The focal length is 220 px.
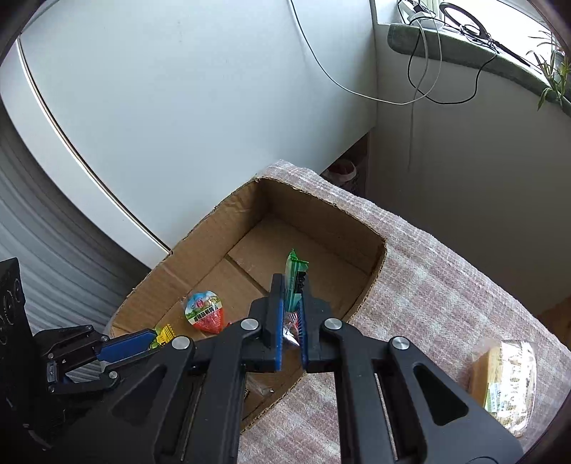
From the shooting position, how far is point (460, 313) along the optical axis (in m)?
0.160

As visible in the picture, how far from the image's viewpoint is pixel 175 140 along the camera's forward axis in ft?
0.755

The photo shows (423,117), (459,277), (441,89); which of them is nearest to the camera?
(459,277)

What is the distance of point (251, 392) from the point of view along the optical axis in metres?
0.160

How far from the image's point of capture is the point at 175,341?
2.51 inches

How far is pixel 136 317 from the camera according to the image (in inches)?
7.53

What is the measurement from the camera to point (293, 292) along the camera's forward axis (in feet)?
0.339

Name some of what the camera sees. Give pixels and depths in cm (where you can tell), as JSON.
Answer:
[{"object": "green snack packet", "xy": [294, 276], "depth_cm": 10.3}, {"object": "bagged yellow cake", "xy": [503, 378]}]

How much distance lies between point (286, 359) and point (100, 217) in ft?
0.846

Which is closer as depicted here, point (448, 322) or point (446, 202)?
point (448, 322)

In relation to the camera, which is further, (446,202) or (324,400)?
(446,202)

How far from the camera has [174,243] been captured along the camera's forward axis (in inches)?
11.90

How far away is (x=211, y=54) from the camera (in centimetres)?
19.6

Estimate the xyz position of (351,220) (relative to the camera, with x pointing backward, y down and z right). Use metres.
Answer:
(-0.185, -0.004, 0.056)

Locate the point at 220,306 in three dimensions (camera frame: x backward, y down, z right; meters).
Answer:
(-0.209, 0.084, -0.069)

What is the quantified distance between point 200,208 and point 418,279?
0.301 metres

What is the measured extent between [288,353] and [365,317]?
0.262 ft

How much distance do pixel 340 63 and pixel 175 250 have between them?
43.6 centimetres
